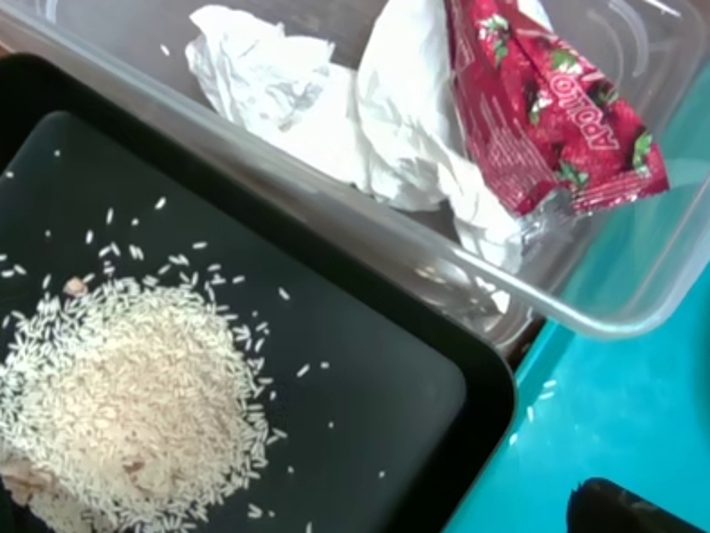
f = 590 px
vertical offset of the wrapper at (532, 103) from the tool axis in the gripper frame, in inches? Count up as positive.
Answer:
1.6
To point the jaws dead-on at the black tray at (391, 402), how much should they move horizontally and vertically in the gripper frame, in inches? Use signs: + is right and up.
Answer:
[1.8, -3.5]
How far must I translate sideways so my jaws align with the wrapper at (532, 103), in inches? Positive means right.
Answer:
3.4
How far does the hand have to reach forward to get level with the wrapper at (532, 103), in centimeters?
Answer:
15.0
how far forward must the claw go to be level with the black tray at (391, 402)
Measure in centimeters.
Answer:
14.5
